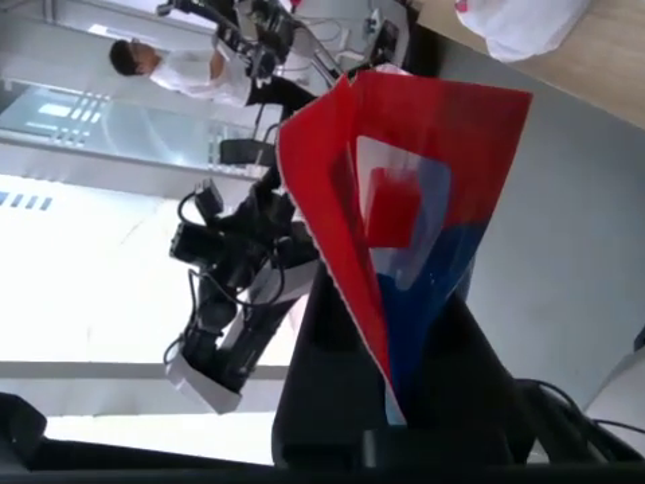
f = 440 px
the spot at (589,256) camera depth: 127.7 centimeters
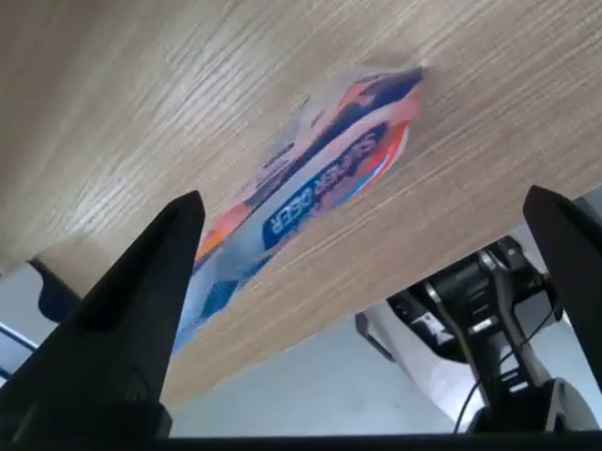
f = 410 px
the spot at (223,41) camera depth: 25.6 centimeters
